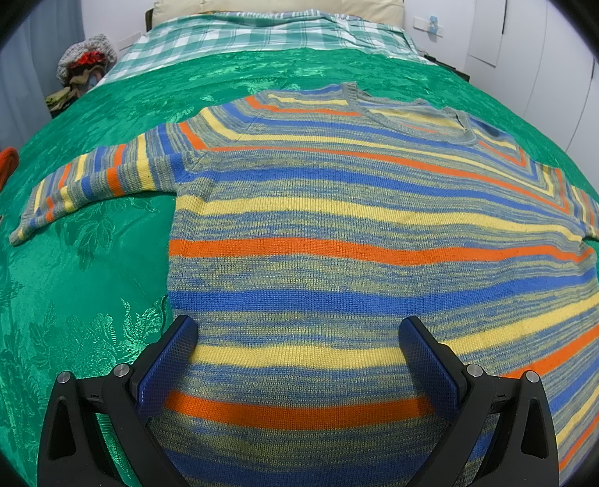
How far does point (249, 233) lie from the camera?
117 mm

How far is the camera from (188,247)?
0.111 metres

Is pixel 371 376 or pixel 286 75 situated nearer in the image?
pixel 371 376

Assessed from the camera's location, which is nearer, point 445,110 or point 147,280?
point 147,280

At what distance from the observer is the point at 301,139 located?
0.574 feet

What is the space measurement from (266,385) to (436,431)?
0.231ft

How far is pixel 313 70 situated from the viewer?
1.180 feet

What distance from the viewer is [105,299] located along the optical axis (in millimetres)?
95

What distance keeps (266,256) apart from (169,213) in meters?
0.074

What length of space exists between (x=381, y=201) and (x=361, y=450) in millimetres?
126

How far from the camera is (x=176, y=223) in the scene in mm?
121

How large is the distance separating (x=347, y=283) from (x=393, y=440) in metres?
0.069

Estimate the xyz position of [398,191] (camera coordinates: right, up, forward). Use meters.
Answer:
(0.063, 0.033, 0.140)

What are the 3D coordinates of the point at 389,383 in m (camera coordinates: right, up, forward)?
(0.034, -0.053, 0.074)

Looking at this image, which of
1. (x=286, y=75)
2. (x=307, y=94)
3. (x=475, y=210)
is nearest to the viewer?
(x=475, y=210)

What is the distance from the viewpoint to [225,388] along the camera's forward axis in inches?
2.88

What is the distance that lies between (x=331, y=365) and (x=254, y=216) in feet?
0.268

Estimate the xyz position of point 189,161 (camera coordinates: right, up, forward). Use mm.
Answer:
(-77, 58, 150)

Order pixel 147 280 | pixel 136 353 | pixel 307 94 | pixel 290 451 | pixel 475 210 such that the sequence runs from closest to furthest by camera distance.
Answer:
pixel 290 451, pixel 136 353, pixel 147 280, pixel 475 210, pixel 307 94

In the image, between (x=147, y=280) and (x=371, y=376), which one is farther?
(x=147, y=280)

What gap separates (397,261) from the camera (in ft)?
0.355

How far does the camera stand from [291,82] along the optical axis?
0.949 feet

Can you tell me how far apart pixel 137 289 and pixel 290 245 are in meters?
0.082
